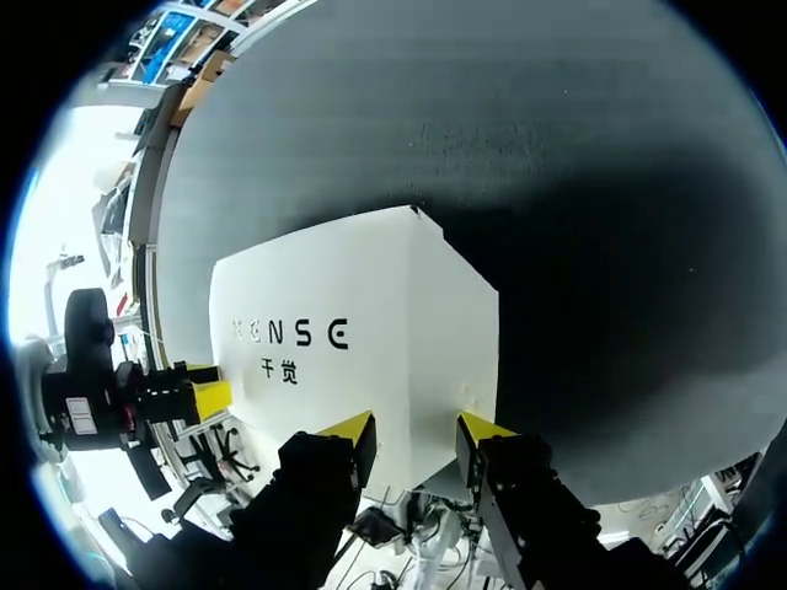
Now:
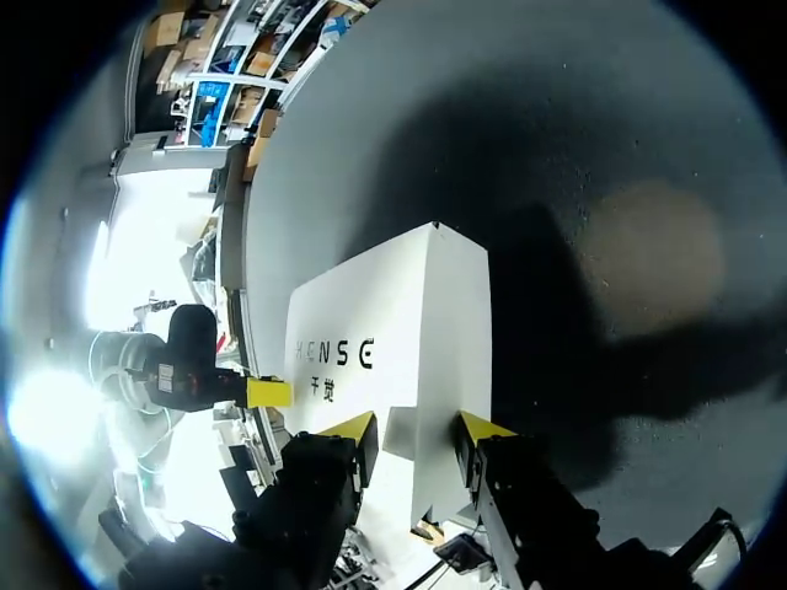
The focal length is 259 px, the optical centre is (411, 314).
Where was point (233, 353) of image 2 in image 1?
[134, 316]
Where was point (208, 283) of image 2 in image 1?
[115, 236]
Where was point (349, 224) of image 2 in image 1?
[298, 188]
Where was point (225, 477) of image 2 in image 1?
[132, 458]
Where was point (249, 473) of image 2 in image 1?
[153, 451]
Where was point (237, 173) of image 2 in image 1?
[167, 116]
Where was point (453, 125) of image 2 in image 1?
[441, 118]
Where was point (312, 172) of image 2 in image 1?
[262, 125]
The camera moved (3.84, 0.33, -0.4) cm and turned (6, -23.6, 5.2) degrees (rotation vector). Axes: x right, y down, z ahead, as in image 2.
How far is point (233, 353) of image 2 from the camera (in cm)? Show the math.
In image 1: (134, 316)
Lens distortion: too large to triangulate
Depth ≈ 112.4 cm
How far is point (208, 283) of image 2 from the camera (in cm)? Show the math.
In image 1: (115, 236)
Lens distortion: too large to triangulate
Depth ≈ 217.3 cm
